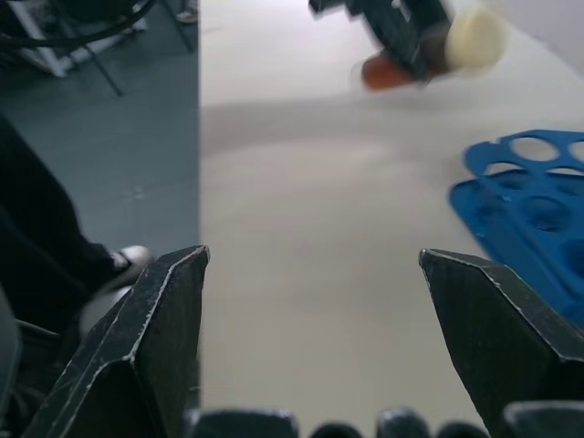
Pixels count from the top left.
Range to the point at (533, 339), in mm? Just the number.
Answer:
61
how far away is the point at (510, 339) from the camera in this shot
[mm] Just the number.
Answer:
65
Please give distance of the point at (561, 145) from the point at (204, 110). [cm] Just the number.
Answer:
32.5
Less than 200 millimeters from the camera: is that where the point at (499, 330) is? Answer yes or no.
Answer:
Yes.
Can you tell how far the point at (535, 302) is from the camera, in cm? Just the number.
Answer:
6.6
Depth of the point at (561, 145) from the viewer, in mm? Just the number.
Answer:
237
